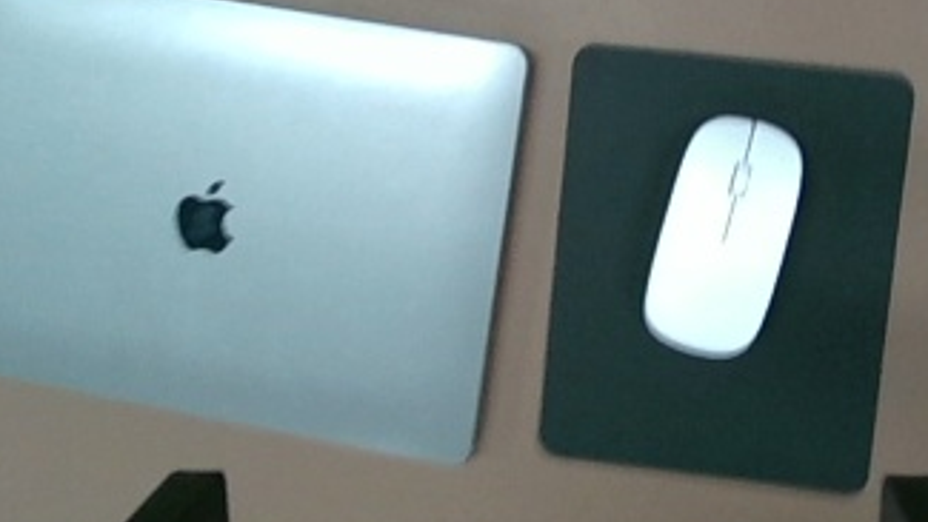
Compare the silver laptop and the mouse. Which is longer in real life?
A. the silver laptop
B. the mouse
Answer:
A. the silver laptop
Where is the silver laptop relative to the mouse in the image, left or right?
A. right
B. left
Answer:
B. left
